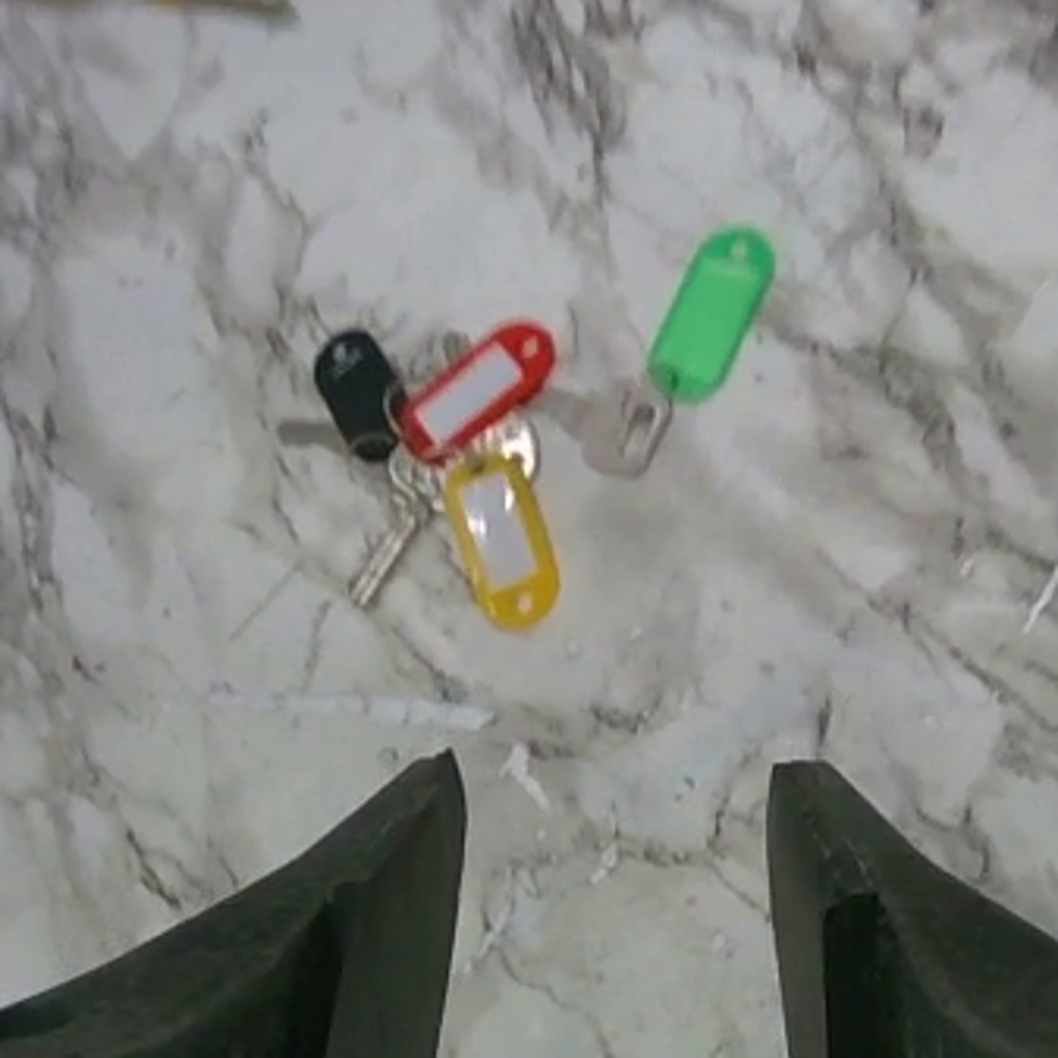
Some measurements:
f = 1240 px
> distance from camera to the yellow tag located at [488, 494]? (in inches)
The depth is 12.7 inches.
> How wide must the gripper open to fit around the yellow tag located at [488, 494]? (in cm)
Approximately 2.2 centimetres.
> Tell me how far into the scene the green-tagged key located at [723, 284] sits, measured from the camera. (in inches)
The green-tagged key located at [723, 284] sits about 12.3 inches away.
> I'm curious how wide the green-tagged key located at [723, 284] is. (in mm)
20 millimetres
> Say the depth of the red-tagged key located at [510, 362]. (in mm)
It's 331 millimetres away.
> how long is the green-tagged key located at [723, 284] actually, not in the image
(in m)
Estimated 0.048 metres.
